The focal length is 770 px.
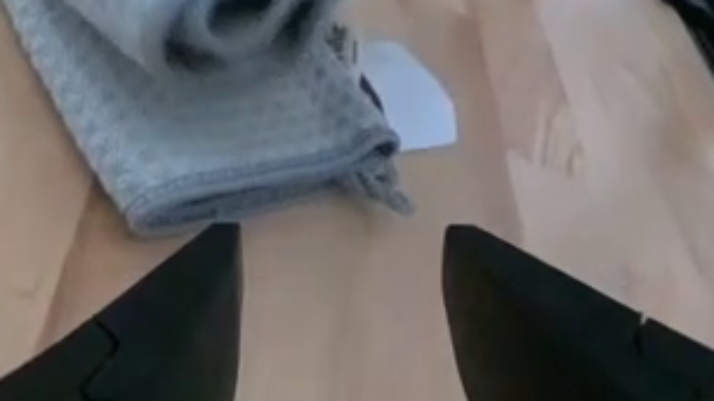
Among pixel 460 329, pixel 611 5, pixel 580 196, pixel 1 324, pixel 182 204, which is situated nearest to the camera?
pixel 460 329

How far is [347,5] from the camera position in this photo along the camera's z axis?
29.0cm

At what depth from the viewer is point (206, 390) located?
0.267 feet

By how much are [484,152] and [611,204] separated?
0.209 feet

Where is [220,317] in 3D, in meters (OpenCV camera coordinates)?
(-0.016, 0.013, 0.088)

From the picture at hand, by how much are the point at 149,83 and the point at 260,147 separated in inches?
1.29

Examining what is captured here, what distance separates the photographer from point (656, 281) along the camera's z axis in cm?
29.3

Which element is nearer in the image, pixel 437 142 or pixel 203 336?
pixel 203 336

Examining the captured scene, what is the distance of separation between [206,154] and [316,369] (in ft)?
0.188

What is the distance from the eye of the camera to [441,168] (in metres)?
0.260

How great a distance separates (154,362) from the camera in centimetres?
6.7

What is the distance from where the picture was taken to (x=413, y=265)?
8.73 inches

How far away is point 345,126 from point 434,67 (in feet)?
0.311

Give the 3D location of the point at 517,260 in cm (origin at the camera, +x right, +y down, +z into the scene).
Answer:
(1.9, 0.7, 9.4)

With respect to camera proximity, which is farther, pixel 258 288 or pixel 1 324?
pixel 258 288

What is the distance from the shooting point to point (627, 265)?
28.8 centimetres

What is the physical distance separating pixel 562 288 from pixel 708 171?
0.334 m

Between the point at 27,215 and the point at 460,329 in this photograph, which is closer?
the point at 460,329

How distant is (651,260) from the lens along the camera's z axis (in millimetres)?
301

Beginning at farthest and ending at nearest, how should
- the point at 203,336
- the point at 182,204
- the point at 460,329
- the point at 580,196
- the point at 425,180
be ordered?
1. the point at 580,196
2. the point at 425,180
3. the point at 182,204
4. the point at 460,329
5. the point at 203,336

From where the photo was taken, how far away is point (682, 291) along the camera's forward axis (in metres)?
0.298

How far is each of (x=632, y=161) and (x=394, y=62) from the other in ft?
0.415

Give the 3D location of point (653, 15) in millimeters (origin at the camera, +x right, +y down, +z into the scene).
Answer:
(187, -118, 495)
